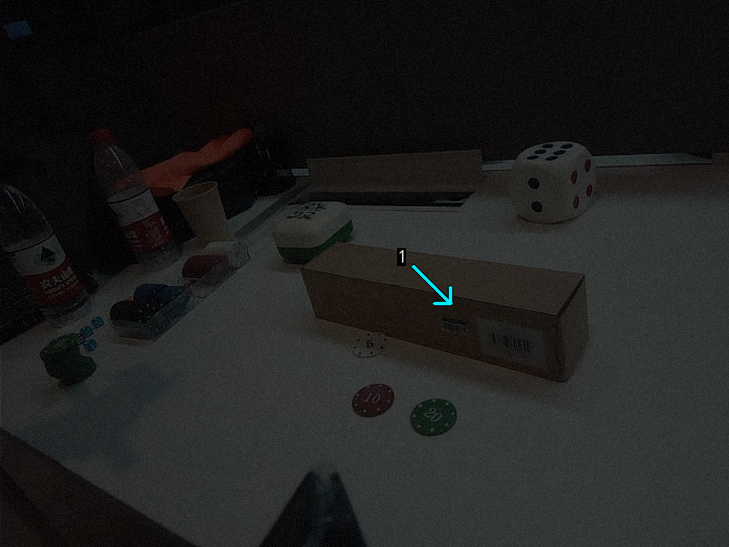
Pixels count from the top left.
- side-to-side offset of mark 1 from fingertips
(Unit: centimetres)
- right: 7.3 cm
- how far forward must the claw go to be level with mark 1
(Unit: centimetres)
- approximately 31.6 cm
